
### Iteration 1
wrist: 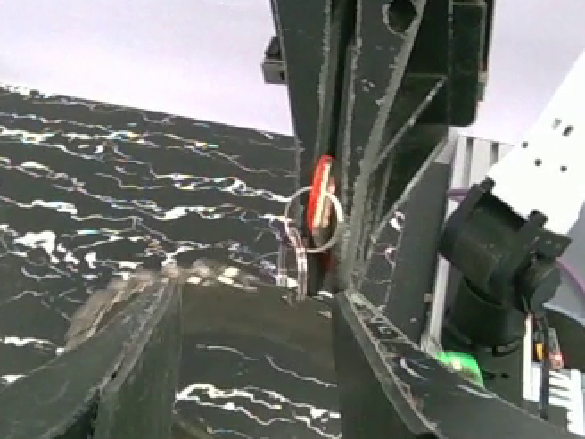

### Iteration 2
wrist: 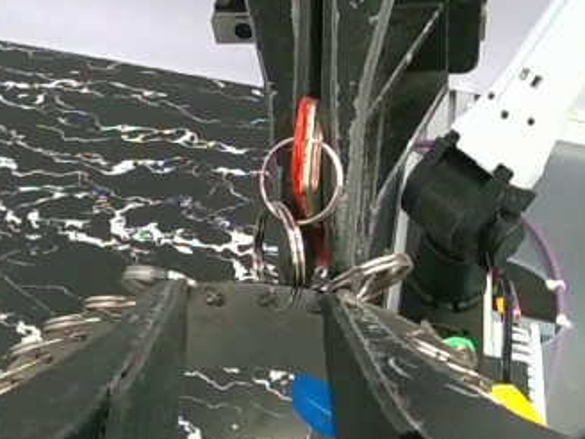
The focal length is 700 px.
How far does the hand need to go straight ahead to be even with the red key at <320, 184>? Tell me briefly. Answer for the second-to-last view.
4.3 cm forward.
